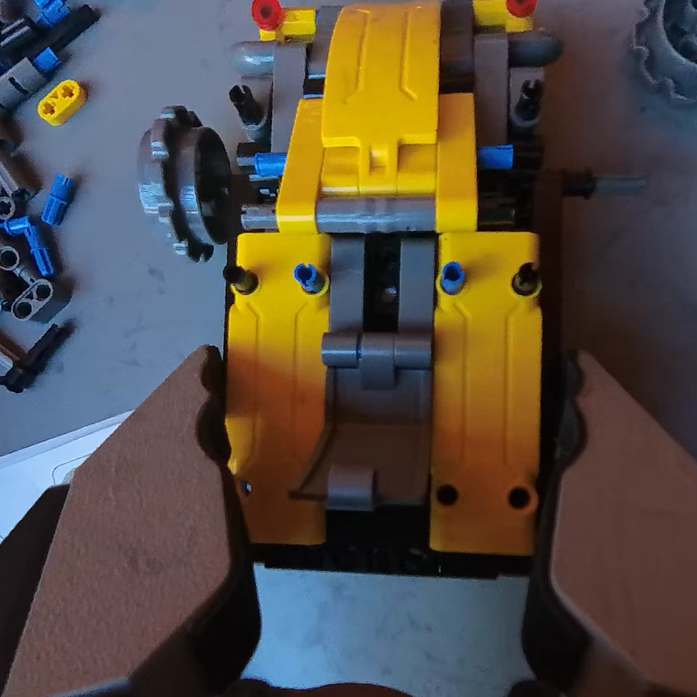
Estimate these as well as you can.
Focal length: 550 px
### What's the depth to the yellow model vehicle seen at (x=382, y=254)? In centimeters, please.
I'd say 13.1 cm.

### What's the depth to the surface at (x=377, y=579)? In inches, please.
The surface at (x=377, y=579) sits about 6.1 in away.

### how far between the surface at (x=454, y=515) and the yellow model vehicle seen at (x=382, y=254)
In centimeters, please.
It comes to 6.2 cm.

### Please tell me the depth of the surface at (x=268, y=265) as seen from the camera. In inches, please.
Estimated at 5.2 in.

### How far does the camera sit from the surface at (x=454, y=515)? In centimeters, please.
Approximately 11.8 cm.

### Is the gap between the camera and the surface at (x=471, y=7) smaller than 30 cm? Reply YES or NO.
YES

